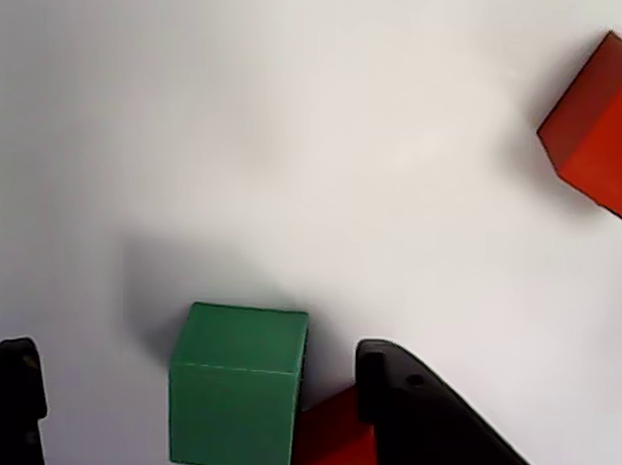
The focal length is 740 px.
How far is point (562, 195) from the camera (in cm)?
12.1
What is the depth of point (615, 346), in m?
0.128
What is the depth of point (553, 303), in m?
0.128
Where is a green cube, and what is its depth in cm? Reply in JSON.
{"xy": [237, 362], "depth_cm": 11.8}
